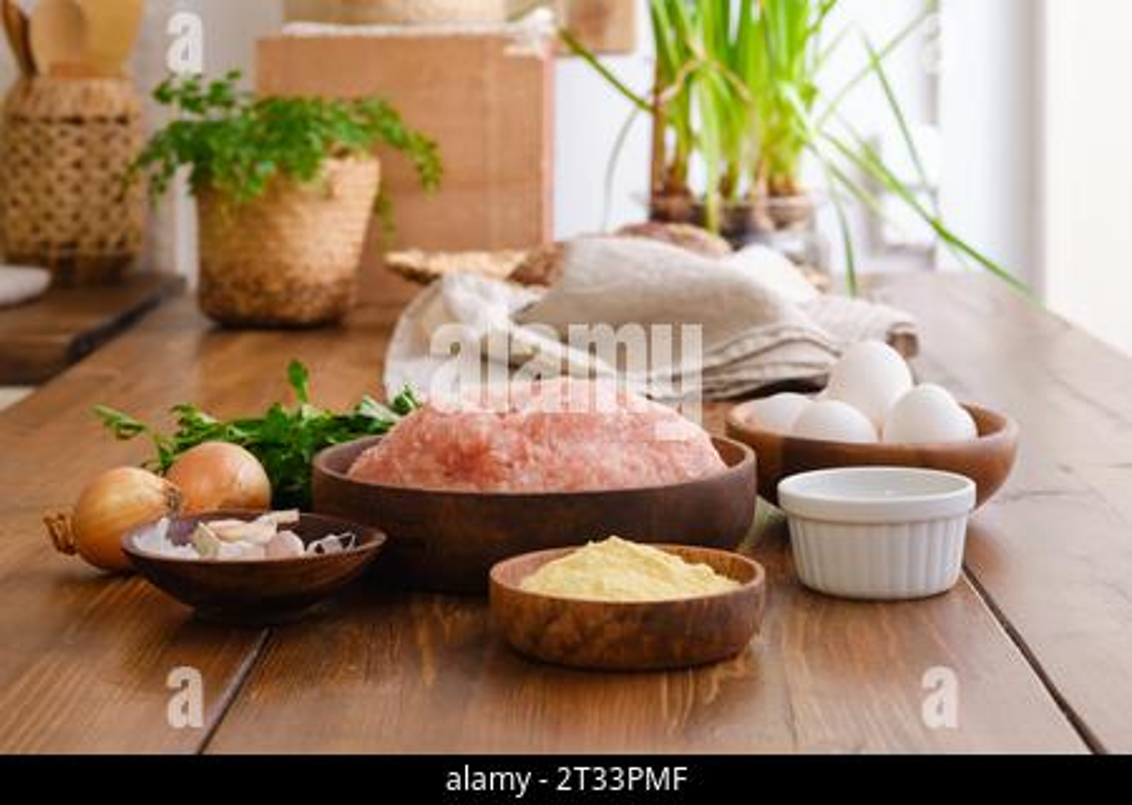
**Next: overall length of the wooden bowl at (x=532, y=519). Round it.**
0.2 m

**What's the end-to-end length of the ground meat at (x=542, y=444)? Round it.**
0.2 m

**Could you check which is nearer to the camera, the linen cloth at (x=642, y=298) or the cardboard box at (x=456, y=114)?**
the linen cloth

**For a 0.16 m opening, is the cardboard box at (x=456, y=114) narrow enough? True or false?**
false

